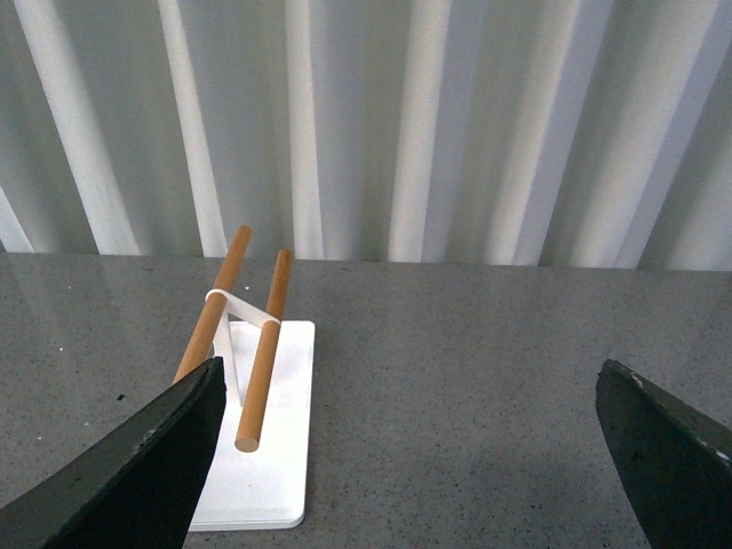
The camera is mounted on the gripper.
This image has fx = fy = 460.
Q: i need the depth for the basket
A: This photo doesn't show any basket.
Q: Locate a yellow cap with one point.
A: I can't answer that: there isn't a yellow cap in the photo.
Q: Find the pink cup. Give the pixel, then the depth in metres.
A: I can't tell, because I don't see any pink cup.
